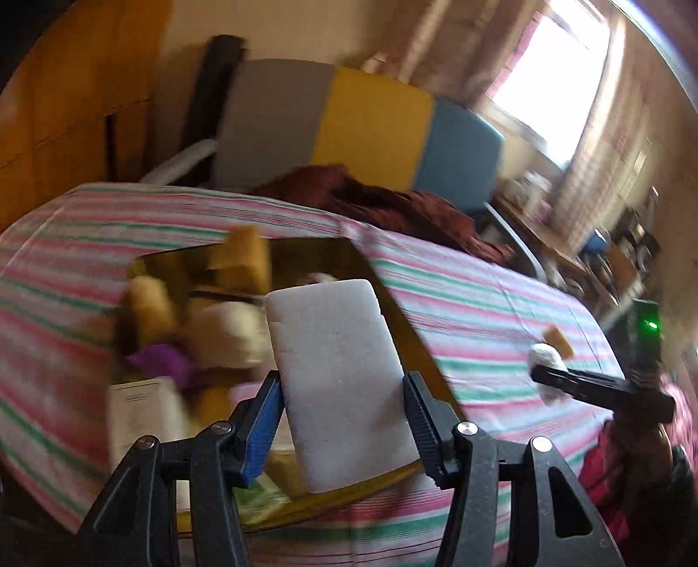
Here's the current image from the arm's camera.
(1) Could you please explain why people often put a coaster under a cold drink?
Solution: A coaster catches the moisture that forms on the glass and helps protect the table from water marks.
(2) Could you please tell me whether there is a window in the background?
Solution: Yes, there is a bright window at the upper right.
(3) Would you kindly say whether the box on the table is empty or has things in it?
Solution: It has things in it.
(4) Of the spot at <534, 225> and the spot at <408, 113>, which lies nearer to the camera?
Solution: spot at <408, 113>
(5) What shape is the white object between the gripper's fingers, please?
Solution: A flat rectangle with rounded corners.
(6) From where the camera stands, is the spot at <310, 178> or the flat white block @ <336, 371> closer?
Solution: flat white block @ <336, 371>
